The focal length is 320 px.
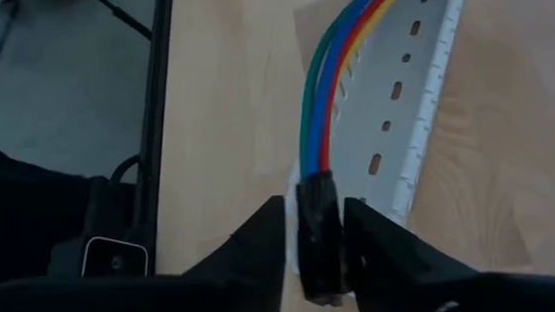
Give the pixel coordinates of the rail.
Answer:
(411, 105)

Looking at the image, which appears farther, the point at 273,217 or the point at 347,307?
the point at 347,307

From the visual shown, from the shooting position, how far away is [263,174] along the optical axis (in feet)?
0.700

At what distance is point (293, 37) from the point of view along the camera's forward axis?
24.8 cm

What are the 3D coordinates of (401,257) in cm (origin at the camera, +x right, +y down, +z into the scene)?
(2.5, 2.0, 6.5)

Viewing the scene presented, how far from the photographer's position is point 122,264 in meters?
0.201

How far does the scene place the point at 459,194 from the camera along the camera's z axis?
0.167 metres

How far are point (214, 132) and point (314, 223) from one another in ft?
0.543

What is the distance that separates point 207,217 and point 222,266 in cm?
15.9

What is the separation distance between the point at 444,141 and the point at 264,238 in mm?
145

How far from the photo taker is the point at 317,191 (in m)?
0.093

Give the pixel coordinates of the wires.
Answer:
(322,105)

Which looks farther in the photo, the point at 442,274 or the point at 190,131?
the point at 190,131

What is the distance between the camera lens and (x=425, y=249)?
0.226 ft

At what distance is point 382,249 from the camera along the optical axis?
69 mm

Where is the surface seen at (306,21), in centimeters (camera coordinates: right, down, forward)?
(2.3, -10.4, 25.0)

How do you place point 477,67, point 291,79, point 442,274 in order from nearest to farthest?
point 442,274
point 477,67
point 291,79

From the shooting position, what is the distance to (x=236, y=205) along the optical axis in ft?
0.695

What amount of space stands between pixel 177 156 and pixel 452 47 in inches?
7.91
